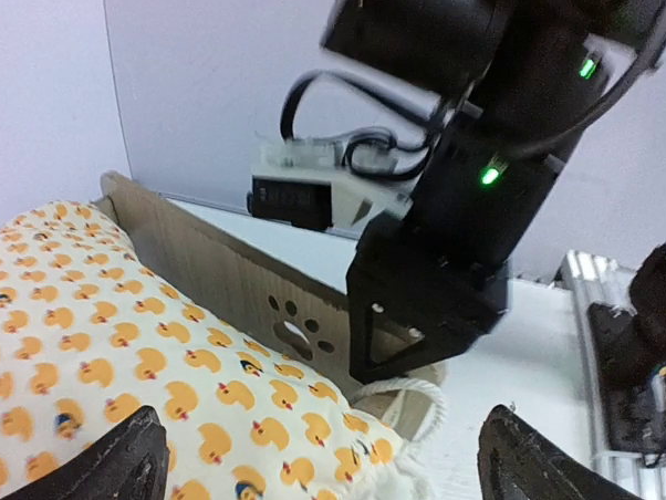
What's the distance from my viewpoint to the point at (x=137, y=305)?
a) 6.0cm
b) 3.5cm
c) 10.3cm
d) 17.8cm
d) 17.8cm
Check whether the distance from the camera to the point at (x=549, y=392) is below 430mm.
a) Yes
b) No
a) Yes
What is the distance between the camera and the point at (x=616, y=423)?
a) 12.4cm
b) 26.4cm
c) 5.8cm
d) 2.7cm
b) 26.4cm
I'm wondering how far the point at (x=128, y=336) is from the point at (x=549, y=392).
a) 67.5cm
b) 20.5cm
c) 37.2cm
c) 37.2cm
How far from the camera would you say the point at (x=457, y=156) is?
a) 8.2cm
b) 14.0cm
b) 14.0cm
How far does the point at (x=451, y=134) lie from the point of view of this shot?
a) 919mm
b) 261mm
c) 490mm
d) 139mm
d) 139mm
